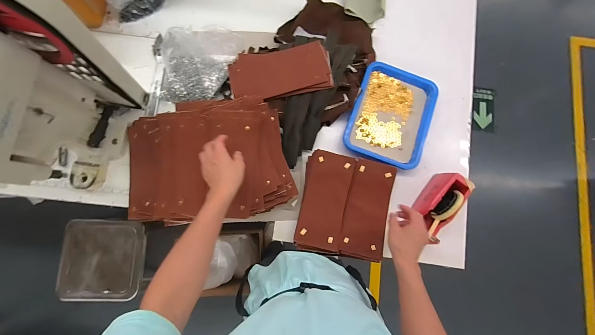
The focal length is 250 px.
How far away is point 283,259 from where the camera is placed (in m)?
0.60

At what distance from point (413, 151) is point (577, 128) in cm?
154.2

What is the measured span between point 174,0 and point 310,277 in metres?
0.88

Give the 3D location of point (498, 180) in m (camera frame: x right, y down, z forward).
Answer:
(1.242, 0.081, 1.560)

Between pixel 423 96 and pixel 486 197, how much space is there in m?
1.33

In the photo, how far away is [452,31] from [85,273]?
4.854 feet

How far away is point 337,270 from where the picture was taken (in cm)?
59.2

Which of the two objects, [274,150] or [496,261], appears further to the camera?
[496,261]

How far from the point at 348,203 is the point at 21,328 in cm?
173.1

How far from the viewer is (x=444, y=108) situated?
0.80 metres

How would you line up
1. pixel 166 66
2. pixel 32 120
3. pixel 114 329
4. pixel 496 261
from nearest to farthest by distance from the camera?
1. pixel 114 329
2. pixel 32 120
3. pixel 166 66
4. pixel 496 261

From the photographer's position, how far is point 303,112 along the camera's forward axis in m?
0.70

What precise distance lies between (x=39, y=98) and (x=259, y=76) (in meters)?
0.46

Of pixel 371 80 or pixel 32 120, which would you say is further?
pixel 371 80

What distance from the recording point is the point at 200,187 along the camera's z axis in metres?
0.64

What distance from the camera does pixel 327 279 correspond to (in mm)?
520

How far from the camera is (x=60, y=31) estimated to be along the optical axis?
43.7 cm

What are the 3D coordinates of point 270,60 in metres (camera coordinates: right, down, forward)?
(-0.073, -0.289, 0.683)

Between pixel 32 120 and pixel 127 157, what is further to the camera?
pixel 127 157

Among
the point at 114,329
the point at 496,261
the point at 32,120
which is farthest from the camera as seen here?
the point at 496,261

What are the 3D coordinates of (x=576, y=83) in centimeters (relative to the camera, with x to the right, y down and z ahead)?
(163.4, -49.4, 147.9)

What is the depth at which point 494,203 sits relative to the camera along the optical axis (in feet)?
5.33

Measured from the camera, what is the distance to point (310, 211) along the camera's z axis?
2.184ft
